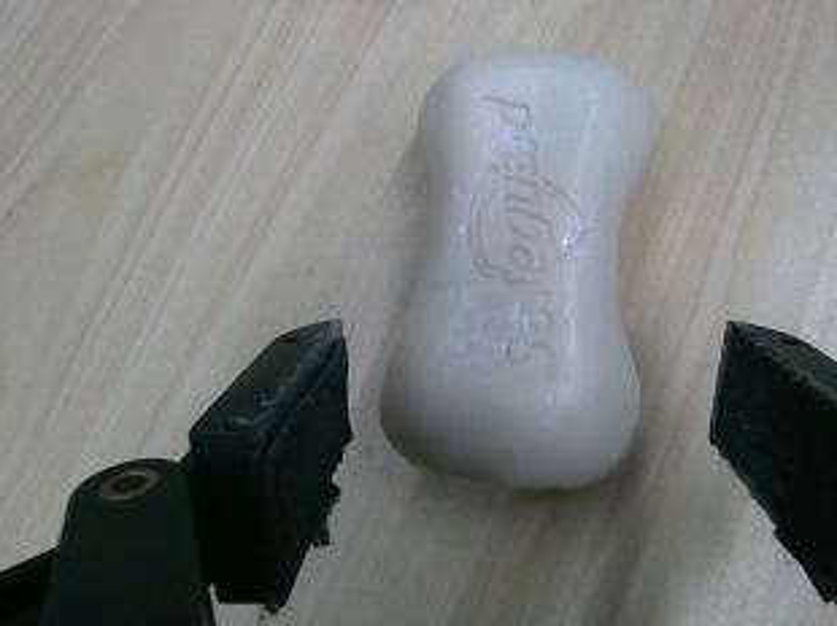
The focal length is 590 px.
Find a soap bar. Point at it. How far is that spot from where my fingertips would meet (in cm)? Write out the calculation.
Where the fingertips would meet: at (530, 363), depth ≈ 11.4 cm
Soap bar: at (511, 392), depth ≈ 10.5 cm
Forward = object depth − fingertip depth = 10.5 − 11.4 = -0.9 cm
Right of the fingertips ≈ -0.4 cm
Down from the fingertips ≈ 0.5 cm
Straight-line distance = √(forward² + right² + down²) = √((-0.9)² + (-0.4)² + 0.5²) = 1.1 cm
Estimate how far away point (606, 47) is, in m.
0.154
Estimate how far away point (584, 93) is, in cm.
11.9
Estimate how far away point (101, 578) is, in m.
0.053
